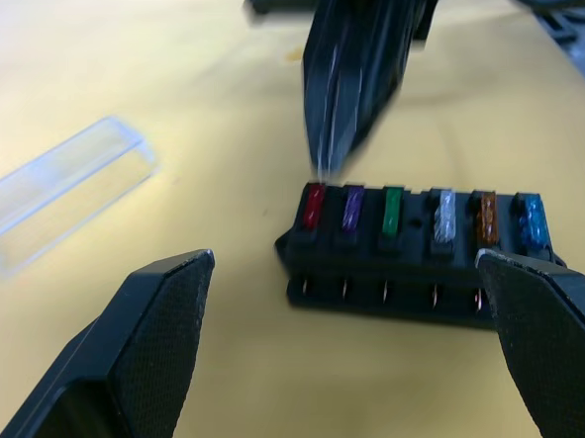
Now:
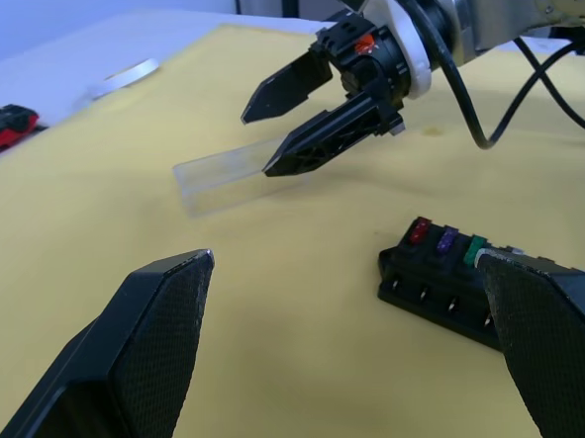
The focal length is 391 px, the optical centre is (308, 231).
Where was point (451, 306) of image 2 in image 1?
[385, 294]
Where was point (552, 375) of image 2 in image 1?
on the gripper
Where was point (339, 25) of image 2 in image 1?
out of view
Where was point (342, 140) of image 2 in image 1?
moved
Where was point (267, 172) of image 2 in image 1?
moved
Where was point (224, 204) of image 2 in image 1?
[54, 235]
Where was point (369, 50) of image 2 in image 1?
out of view
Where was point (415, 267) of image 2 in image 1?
[322, 259]
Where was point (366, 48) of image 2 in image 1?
out of view
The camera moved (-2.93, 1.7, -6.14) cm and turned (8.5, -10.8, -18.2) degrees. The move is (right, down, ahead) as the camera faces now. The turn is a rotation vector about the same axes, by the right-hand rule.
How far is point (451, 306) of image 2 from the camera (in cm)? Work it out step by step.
Same point in image 1: (385, 294)
Lens distortion: small
Without the rotation = (385, 294) rotated by (-8.5, 10.8, 18.2) degrees = (433, 395)
Disparity in y = 395 - 306 = 89 px
Pixels from centre = 395 - 231 = 164 px
Depth = (focal length * move down - pixels from centre * move ahead) / disparity = (391 * 1.7 - 164 * (-6.14)) / 89 = (664.7 - (-1006.96)) / 89 = 1671.66 / 89 = 18.8 cm
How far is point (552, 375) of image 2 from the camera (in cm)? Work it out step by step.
Same point in image 1: it moves with the camera, so can't triangulate
Depth: about 7.1 cm
